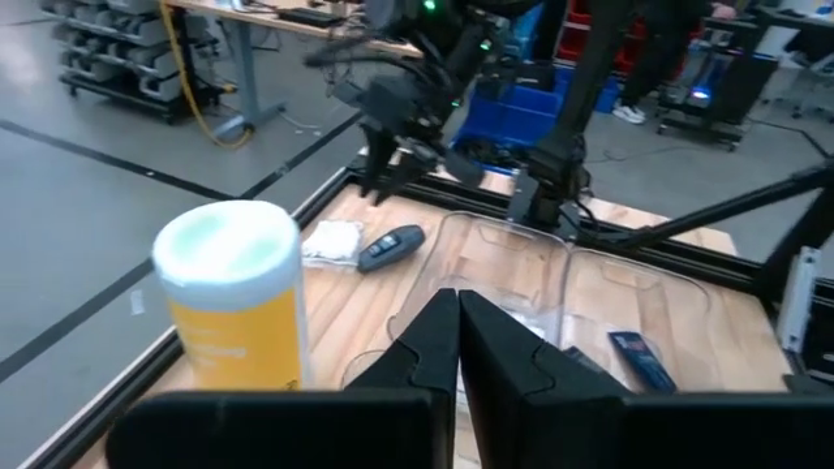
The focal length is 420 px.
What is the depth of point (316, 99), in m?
3.325
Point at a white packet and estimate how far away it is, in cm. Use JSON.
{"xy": [332, 241], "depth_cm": 65.1}
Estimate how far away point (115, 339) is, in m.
1.446
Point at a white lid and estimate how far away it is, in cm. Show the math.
Location: (243, 293)
Edges: (153, 258), (298, 253)
Apparent size = √((298 - 153)² + (258 - 253)²) = 145 px
Actual size ≈ 10.2 cm
Depth = focal length · actual size / apparent size = 420 · 10.2 / 145 = 29.5 cm
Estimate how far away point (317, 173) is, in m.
2.484
